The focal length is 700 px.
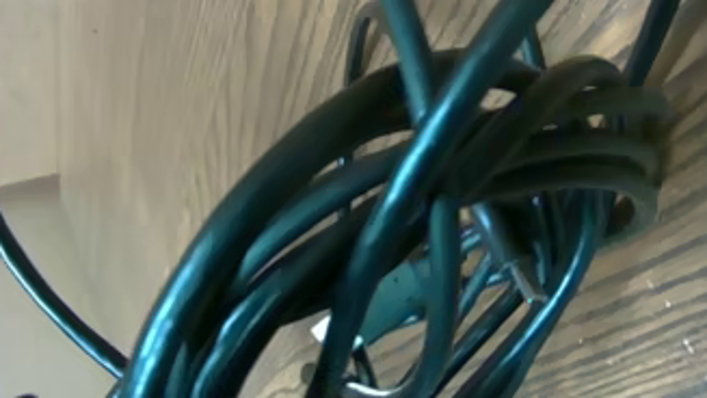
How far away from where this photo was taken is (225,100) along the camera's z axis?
34.0cm

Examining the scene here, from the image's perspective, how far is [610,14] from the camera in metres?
0.14

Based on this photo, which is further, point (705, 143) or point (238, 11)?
point (238, 11)

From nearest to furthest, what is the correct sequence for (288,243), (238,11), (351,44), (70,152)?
1. (288,243)
2. (351,44)
3. (238,11)
4. (70,152)

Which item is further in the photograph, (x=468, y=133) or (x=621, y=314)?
(x=621, y=314)

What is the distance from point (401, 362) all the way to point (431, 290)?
17.0 centimetres

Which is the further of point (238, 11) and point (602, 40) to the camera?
point (238, 11)

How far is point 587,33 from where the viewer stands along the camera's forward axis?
0.15 metres

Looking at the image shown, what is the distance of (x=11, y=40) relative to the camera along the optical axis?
60.7 centimetres

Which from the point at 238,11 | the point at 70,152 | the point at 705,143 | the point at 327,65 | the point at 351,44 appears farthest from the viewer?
the point at 70,152

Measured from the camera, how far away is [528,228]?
12.6 centimetres

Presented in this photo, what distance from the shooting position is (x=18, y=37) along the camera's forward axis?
60.8 centimetres

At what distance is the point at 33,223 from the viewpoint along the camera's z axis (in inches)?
32.70

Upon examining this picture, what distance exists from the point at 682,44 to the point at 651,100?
0.050 ft

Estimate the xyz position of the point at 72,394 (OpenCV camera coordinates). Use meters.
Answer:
(-0.322, 0.225, 0.815)

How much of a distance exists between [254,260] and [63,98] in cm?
66.8

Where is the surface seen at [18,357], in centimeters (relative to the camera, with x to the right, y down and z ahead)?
(-37.4, 17.8, 79.6)

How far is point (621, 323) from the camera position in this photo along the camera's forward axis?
6.52 inches

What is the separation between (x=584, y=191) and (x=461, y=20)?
7.3 centimetres

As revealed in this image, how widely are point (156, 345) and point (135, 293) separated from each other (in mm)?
596

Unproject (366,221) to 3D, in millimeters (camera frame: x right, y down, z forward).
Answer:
(2, 3, 94)

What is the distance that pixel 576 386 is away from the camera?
0.19 metres

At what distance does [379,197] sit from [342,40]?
0.15 m
